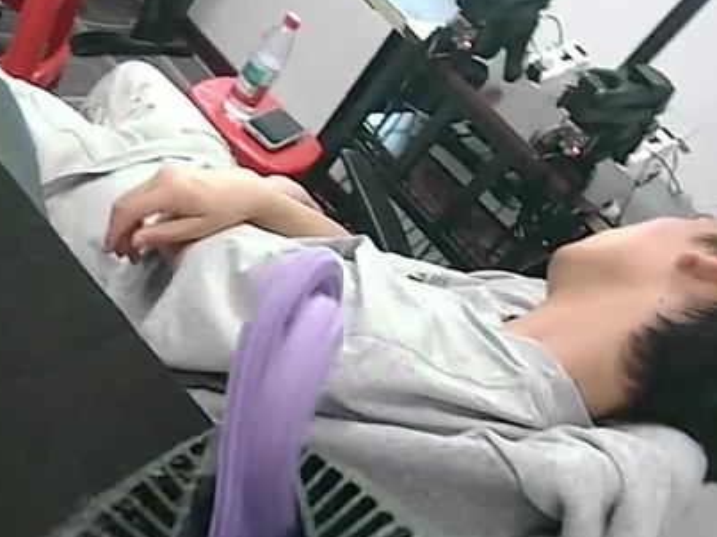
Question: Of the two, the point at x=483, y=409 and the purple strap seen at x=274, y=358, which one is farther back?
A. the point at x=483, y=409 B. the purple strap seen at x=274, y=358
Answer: A.

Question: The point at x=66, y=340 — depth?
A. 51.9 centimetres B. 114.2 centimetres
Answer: A.

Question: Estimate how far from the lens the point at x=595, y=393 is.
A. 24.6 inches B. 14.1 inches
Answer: A.

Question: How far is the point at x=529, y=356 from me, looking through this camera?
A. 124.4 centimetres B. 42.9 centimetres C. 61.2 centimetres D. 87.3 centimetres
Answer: C.

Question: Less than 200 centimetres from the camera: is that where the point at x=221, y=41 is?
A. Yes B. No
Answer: B.

